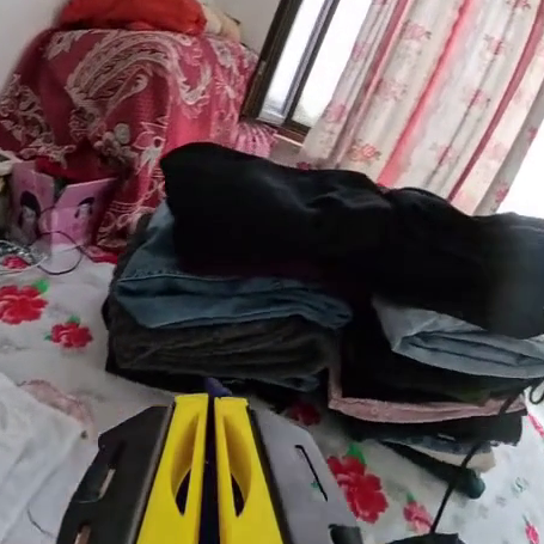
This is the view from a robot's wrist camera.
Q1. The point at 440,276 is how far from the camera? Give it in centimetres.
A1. ~52.1 cm

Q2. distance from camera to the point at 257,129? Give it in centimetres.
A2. ~188.7 cm

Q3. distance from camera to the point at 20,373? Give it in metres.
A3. ~0.549 m

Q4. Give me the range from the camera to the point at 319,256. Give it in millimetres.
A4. ~566 mm

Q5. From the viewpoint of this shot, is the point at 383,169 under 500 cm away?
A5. Yes

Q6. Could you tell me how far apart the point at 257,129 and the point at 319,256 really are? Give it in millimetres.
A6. ~1538 mm

